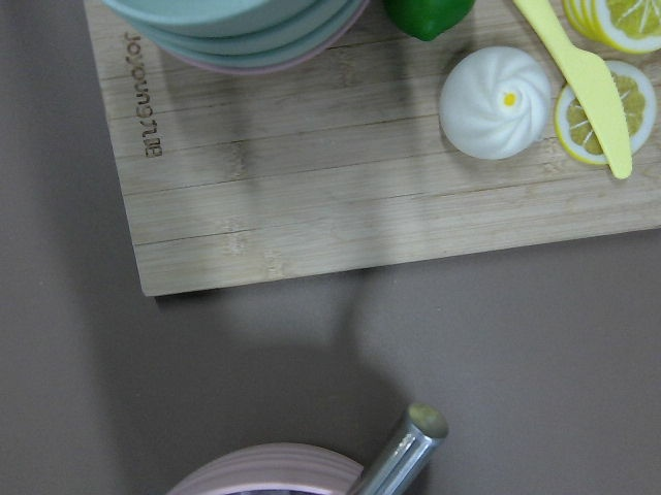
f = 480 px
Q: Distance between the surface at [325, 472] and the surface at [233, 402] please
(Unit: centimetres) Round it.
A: 10 centimetres.
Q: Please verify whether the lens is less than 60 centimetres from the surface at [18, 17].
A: Yes.
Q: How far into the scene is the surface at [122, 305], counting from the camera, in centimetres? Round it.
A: 31 centimetres.
